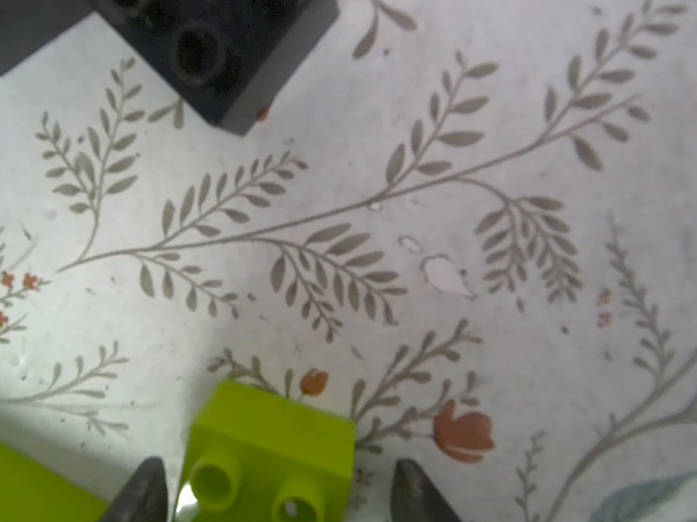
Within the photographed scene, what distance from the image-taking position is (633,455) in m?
0.103

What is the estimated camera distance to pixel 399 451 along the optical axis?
105 mm

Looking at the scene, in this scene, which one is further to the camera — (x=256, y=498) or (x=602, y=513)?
(x=602, y=513)

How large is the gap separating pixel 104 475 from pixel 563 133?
0.426 ft

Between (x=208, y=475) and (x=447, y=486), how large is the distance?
5.4cm

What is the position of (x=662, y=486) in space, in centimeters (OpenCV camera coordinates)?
(6.2, 4.2, 10.4)

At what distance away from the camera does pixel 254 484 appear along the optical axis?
0.273ft

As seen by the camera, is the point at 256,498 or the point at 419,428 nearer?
the point at 256,498

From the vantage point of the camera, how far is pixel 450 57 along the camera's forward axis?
9.3 centimetres

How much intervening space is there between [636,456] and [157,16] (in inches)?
4.87

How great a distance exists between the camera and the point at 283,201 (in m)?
0.098

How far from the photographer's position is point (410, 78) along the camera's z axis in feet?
0.308

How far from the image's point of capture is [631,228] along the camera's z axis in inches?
3.82

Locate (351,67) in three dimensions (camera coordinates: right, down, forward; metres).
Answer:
(0.000, -0.039, 0.094)

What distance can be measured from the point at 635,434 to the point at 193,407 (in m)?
0.095

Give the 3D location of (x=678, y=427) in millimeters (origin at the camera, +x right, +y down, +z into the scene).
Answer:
(64, 31, 102)

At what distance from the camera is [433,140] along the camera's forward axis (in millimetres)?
96

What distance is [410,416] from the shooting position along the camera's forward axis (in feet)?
0.340

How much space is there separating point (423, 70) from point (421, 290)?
0.043 metres

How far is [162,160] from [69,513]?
83 millimetres
